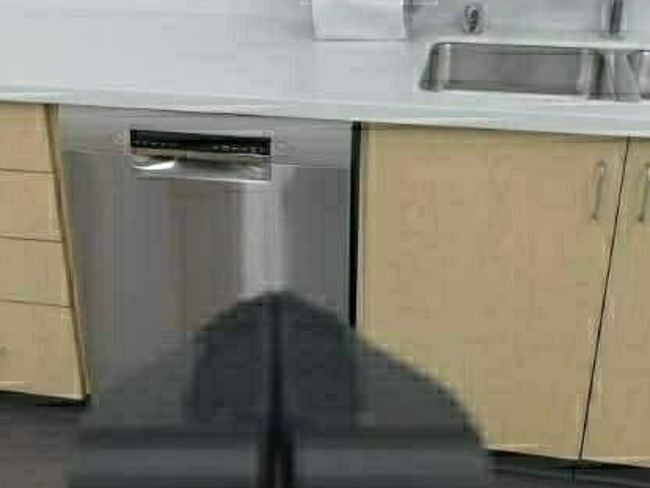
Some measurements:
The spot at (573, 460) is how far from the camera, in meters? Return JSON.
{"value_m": 2.04}
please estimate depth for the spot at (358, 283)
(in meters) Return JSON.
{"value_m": 1.91}
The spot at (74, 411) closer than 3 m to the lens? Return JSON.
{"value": true}
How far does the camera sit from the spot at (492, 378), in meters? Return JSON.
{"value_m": 1.93}
